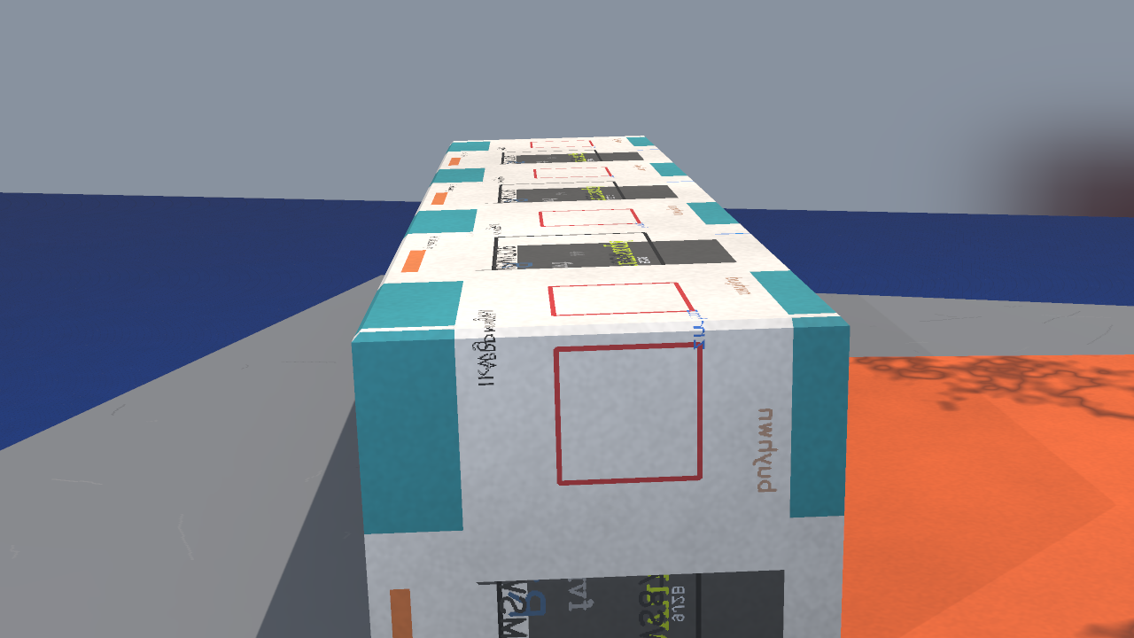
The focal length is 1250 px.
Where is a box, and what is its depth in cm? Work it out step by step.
Pixel: (596, 410)
Edge pixels: (354, 386), (848, 386)
Size in the image = 848 - 354 = 494 px
Actual size: about 4.8 cm
Distance = focal length * actual size / size in the image = 1250 * 4.8 / 494 = 12.1 cm
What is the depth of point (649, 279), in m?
0.140
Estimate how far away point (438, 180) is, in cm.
23.1
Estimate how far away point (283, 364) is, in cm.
25.5
